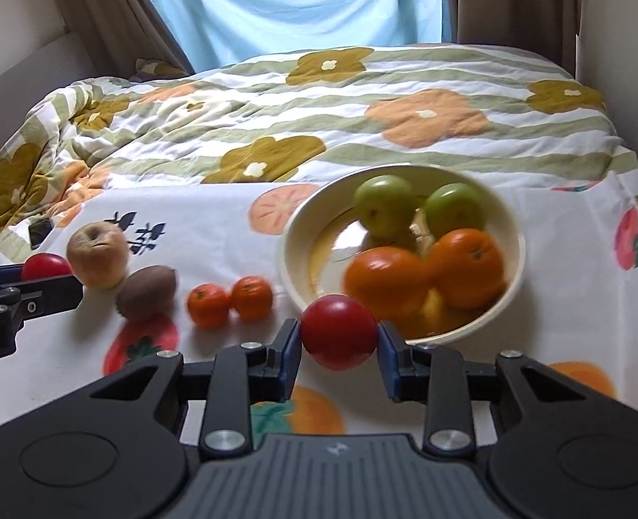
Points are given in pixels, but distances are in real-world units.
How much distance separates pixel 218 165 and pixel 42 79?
3.722ft

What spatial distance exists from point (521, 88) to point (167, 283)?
3.278 feet

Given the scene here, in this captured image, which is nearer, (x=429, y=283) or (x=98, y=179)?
(x=429, y=283)

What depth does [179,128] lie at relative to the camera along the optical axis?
105.1 cm

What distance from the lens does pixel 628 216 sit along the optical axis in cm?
27.3

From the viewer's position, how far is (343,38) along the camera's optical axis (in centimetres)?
144.7

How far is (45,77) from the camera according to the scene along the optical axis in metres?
1.203

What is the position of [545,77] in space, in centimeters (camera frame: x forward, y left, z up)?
(90.4, -67.1, 53.6)

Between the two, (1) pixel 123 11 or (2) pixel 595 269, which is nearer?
(2) pixel 595 269

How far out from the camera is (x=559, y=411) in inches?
2.33

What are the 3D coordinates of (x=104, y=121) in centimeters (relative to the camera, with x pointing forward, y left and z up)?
(114.9, 76.9, 47.7)

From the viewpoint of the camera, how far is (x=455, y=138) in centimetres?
76.3

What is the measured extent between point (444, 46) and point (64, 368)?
127.7 cm

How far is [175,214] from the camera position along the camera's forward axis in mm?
445

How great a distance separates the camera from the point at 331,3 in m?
1.345

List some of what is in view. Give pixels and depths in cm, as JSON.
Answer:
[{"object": "wrinkled yellow apple", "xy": [98, 254], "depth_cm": 34.0}, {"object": "cream bowl", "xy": [298, 236], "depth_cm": 33.8}, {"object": "brown kiwi", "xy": [146, 293], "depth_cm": 32.0}]

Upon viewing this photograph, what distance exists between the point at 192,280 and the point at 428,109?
73.5 centimetres

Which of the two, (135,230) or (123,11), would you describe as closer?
(135,230)
